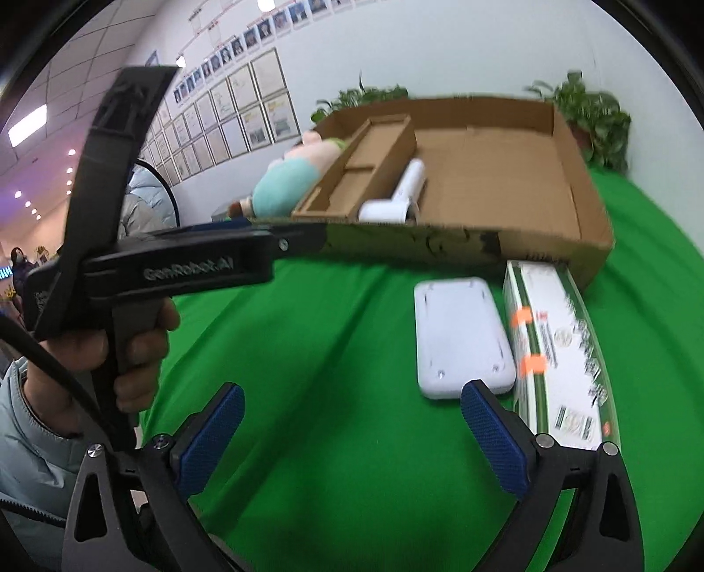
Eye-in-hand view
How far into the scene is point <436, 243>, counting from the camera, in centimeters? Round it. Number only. 23
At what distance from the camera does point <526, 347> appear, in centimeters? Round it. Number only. 14
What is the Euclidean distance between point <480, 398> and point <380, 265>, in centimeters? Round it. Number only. 21
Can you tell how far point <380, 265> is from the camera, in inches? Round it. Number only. 11
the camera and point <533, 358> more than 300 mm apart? no
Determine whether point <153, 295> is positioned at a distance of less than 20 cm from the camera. yes
